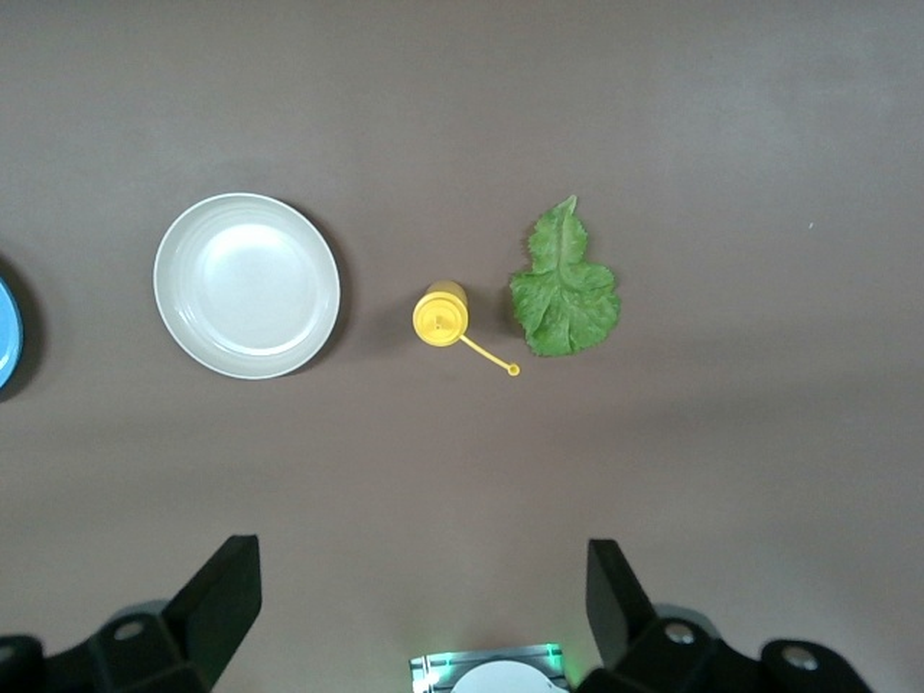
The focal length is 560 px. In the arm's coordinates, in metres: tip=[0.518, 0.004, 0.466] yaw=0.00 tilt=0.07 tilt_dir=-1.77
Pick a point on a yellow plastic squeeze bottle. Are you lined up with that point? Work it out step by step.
Yellow plastic squeeze bottle: at (441, 318)
Going straight down, the gripper lands at: (457, 325)
Gap right in the picture ≈ -0.010 m
Gap up in the picture ≈ 0.027 m
Picture right, in the arm's axes = (cos(yaw), sin(yaw)) = (cos(0.00), sin(0.00)) = (1.000, 0.000)
Picture up, in the arm's axes = (-sin(yaw), cos(yaw)) = (0.000, 1.000)
Move = gap right × picture right + gap up × picture up = -0.010 × (1.000, 0.000) + 0.027 × (0.000, 1.000) = (-0.010, 0.027) m
Target = tip + move = (0.518, 0.004) + (-0.010, 0.027) = (0.508, 0.031) m
Length of the move = √((-0.010)² + 0.027²) = 0.029 m
Lined up (within 0.02 m)? 0.029 ≥ 0.02, so no
